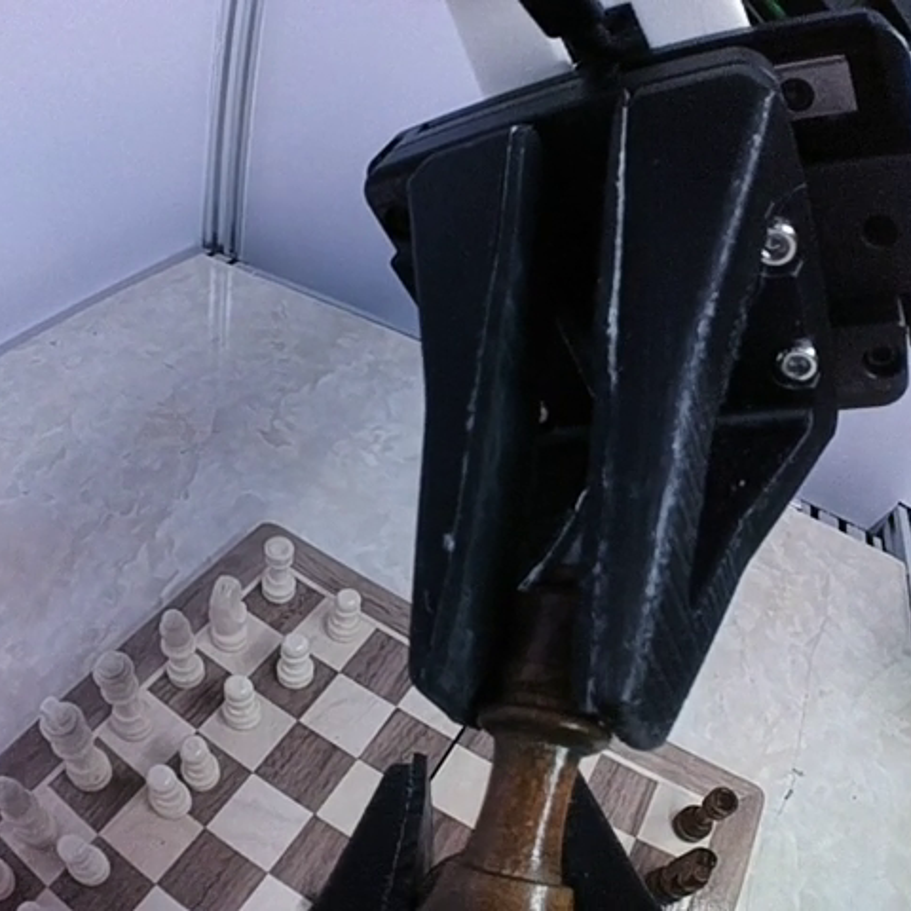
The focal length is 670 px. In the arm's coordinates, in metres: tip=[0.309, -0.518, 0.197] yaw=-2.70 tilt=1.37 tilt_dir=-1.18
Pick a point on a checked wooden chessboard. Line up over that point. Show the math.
Checked wooden chessboard: pixel (260, 839)
Where the gripper would land: (479, 788)
Gap right in the image ≈ -0.047 m
Gap up in the image ≈ 0.039 m, after correcting for the viewing angle (in raw pixels, the point is below the landing spot)
Image right, in the arm's axes = (cos(yaw), sin(yaw)) = (cos(-2.70), sin(-2.70)) = (-0.904, -0.427)
Image up, in the arm's axes = (-sin(yaw), cos(yaw)) = (0.427, -0.904)
Move = gap right × image right + gap up × image up = -0.047 × (-0.904, -0.427) + 0.039 × (0.427, -0.904) = (0.059, -0.015) m
New position = tip + move = (0.309, -0.518) + (0.059, -0.015) = (0.368, -0.533) m
Distance to move = √(0.059² + (-0.015)²) = 0.061 m
Already lined up (within 0.02 m)? 0.061 ≥ 0.02, so no
